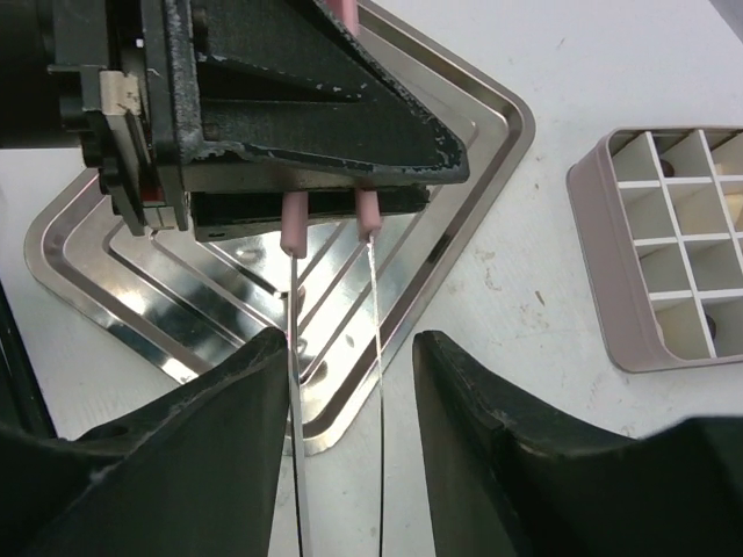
Query: To find the stepped tray at column 106, row 267 in a copy of this photo rotated 180 degrees, should you look on the right or left?
Result: Right.
Query: Turn this picture through a full turn: is the chocolate at column 734, row 203 then on the left or right of it?
Result: Right.
Query: Would you need to subtract from the stepped tray at column 106, row 267's x-coordinate to reach the centre's x?
Result: No.
